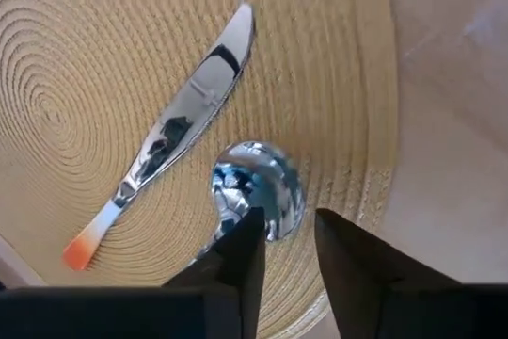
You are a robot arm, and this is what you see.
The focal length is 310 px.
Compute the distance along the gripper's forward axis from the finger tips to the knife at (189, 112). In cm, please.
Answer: 4.1
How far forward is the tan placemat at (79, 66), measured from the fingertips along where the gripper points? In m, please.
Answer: 0.069
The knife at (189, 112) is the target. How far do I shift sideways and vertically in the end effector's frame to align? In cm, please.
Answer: left by 4.4, up by 3.2
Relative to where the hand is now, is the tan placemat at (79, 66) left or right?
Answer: left
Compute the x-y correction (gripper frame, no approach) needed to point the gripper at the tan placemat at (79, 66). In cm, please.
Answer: left by 10.6, up by 5.1
